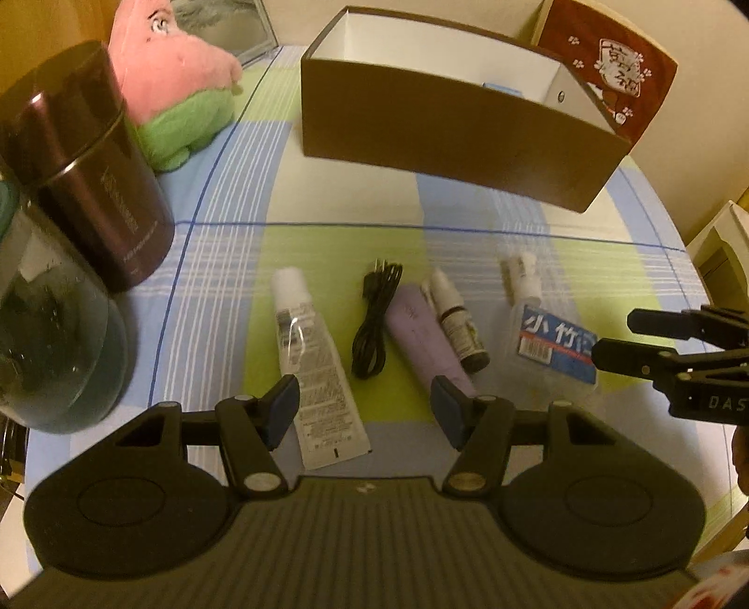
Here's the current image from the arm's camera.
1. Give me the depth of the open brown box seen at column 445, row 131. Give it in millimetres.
303 millimetres
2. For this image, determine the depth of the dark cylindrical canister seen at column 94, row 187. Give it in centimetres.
17.0 centimetres
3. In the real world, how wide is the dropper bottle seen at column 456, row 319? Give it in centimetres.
2.3 centimetres
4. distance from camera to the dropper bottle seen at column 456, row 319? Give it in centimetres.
25.1 centimetres
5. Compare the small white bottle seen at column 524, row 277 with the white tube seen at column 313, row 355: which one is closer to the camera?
the white tube
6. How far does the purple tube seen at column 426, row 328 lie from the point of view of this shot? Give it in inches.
9.7 inches
